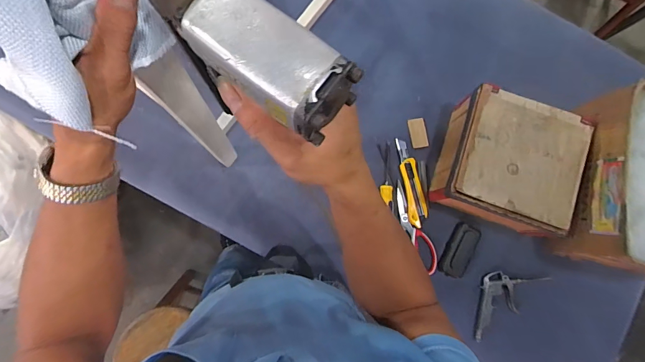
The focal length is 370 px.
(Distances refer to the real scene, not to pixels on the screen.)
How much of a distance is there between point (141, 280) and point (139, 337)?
0.519 m

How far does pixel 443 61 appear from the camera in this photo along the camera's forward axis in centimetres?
81.3

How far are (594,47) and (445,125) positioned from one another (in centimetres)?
30.9

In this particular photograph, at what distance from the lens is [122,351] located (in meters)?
0.999

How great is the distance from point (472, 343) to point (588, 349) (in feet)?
0.697

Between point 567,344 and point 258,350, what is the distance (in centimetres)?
66.9

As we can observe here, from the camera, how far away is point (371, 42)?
792 mm

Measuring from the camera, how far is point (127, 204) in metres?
1.406

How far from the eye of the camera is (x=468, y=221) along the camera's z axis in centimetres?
75.0

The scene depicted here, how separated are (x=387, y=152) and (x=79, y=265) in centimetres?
58.0

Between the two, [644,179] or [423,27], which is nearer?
[644,179]

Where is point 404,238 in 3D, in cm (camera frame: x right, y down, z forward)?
(8.5, 5.9, 38.1)

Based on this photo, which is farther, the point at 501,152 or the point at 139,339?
the point at 139,339

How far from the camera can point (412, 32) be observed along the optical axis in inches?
31.95

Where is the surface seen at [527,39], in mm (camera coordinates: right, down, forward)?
(430, -298, 780)

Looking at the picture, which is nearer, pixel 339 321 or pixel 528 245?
pixel 339 321

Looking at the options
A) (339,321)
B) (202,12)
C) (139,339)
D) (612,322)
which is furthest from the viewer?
(139,339)

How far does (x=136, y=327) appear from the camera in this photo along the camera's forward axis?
102.2 centimetres

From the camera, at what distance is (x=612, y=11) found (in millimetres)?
1624

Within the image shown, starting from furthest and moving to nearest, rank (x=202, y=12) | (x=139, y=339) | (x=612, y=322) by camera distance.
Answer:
(x=139, y=339), (x=612, y=322), (x=202, y=12)

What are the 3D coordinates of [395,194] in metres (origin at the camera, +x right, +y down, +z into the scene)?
(0.147, 0.028, 0.754)

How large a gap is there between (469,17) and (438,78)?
0.500 feet

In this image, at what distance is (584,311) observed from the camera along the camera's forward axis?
717 mm
